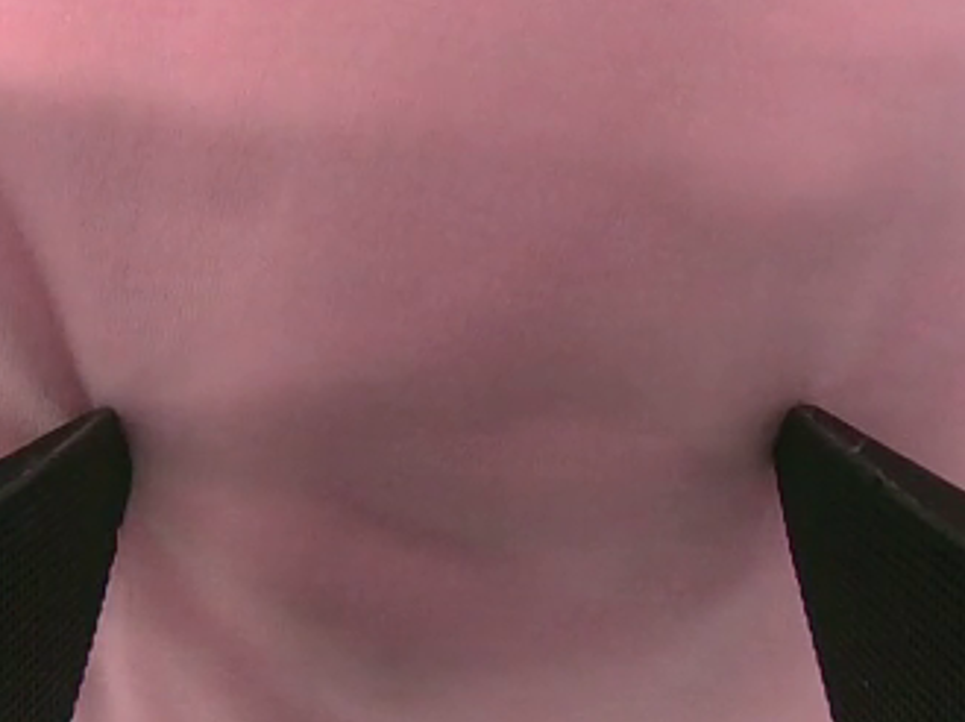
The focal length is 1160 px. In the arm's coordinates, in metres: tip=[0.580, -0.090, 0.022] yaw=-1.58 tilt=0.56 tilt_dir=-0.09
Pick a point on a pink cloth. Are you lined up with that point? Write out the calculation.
Pink cloth: at (444, 36)
Spot straight below the gripper: (450, 431)
Error right in the image ≈ 0.000 m
Error up in the image ≈ 0.050 m
Image right, in the arm's axes = (cos(yaw), sin(yaw)) = (cos(-1.58), sin(-1.58)) = (-0.009, -1.000)
Image up, in the arm's axes = (-sin(yaw), cos(yaw)) = (1.000, -0.009)
Move = error right × image right + error up × image up = 0.000 × (-0.009, -1.000) + 0.050 × (1.000, -0.009) = (0.050, 0.000) m
Target = tip + move = (0.580, -0.090) + (0.050, 0.000) = (0.630, -0.090) m
Length of the move = √(0.050² + 0.000²) = 0.050 m
Lined up (within 0.02 m)? 0.050 ≥ 0.02, so no
